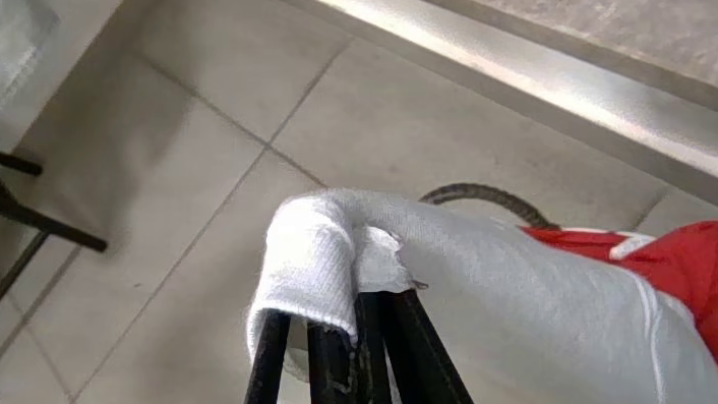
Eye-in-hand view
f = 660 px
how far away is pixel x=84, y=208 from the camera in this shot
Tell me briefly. Pixel x=84, y=208 has a depth from the camera of 4.5 feet.
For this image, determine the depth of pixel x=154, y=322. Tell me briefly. Measured from the camera, pixel x=154, y=322 is 3.8 feet away.
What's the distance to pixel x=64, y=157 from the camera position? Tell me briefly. The distance from the camera to pixel x=64, y=157 is 4.9 feet.
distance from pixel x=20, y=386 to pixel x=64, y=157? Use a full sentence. In the real scene, pixel x=20, y=386 and pixel x=64, y=157 are separated by 1.7 feet, point to point.
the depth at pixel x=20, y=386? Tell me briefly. Along the camera's viewing axis, pixel x=20, y=386 is 4.1 feet out.
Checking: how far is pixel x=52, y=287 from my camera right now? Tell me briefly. The camera depth at pixel x=52, y=287 is 4.4 feet.
